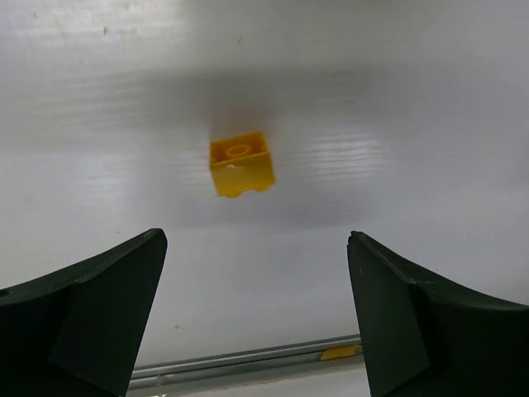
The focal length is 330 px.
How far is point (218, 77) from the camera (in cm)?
17.0
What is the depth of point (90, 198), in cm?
19.5
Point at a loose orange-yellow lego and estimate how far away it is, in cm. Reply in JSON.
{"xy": [241, 164], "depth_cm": 16.4}
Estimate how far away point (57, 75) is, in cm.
15.9
